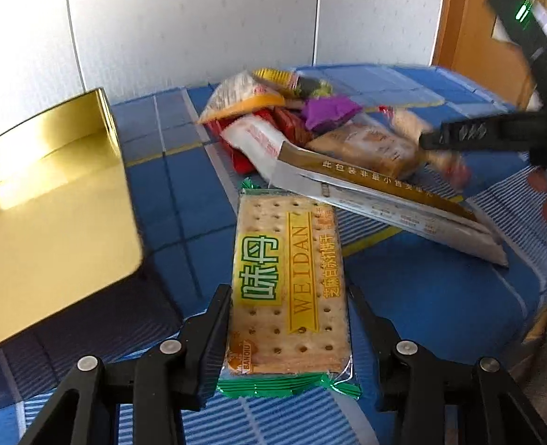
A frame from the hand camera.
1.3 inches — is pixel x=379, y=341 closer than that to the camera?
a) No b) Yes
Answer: a)
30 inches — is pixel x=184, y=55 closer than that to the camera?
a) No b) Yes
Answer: b)
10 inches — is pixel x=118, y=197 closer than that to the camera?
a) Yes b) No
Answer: a)
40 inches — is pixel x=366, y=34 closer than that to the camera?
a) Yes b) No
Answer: a)
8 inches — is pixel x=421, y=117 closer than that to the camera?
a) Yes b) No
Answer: b)
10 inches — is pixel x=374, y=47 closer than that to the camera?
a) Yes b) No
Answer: b)
